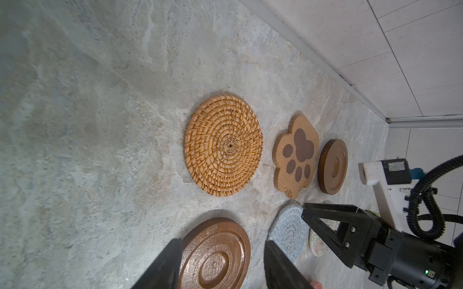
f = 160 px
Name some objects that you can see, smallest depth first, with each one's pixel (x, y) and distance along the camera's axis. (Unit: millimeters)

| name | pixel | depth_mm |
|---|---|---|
| woven rattan coaster | [223, 146] | 182 |
| round brown wooden coaster | [216, 254] | 192 |
| paw-shaped cork coaster | [294, 151] | 258 |
| round gray stone coaster | [288, 230] | 276 |
| round brown wooden coaster | [333, 164] | 336 |
| round gray stone coaster | [317, 246] | 344 |

